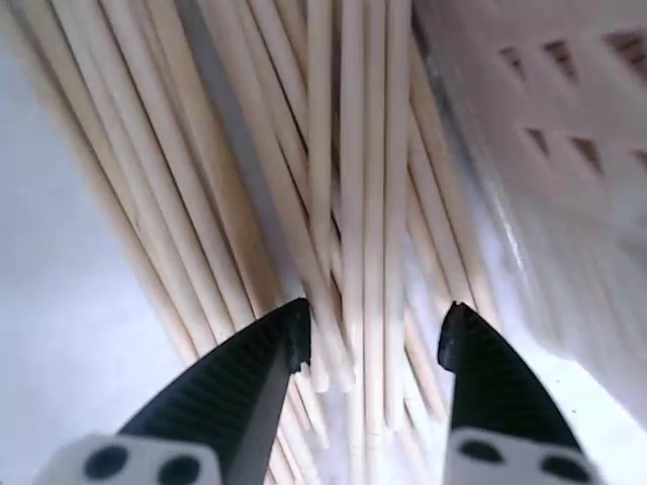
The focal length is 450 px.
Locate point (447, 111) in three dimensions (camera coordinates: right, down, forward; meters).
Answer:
(0.030, -0.034, 0.120)

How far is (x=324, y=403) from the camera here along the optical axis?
14.5 cm

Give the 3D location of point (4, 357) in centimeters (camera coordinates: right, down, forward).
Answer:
(-9.6, 3.3, 13.2)

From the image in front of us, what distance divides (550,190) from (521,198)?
0.018 m

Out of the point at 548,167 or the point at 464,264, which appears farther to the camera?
the point at 464,264

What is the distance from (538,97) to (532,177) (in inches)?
0.95

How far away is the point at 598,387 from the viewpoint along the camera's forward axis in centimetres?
15.2

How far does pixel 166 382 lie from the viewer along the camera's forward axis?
0.139 meters

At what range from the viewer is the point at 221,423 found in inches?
3.33

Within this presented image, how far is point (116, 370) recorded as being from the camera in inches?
5.36

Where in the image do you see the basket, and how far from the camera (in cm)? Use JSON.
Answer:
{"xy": [566, 152], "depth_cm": 8.1}

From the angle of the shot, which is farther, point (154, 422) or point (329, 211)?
point (329, 211)

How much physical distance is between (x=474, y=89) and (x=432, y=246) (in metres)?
0.044

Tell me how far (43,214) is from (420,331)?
110mm

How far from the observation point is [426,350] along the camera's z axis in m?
0.141

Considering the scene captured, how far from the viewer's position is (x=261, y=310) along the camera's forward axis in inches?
5.20

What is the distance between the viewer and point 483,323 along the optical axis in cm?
11.7
